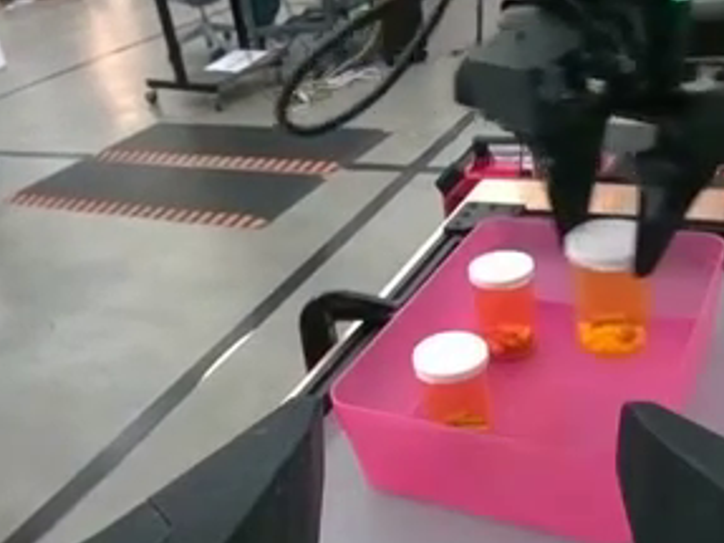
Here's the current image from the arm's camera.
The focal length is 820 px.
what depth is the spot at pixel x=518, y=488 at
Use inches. 16.7 in
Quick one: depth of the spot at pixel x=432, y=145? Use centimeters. 332.4 cm
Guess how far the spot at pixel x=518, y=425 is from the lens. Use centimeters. 51.4 cm
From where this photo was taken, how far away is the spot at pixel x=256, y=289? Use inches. 98.7 in
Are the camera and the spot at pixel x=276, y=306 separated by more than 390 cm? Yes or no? no
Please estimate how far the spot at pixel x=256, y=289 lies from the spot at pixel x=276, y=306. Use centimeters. 14.6 cm
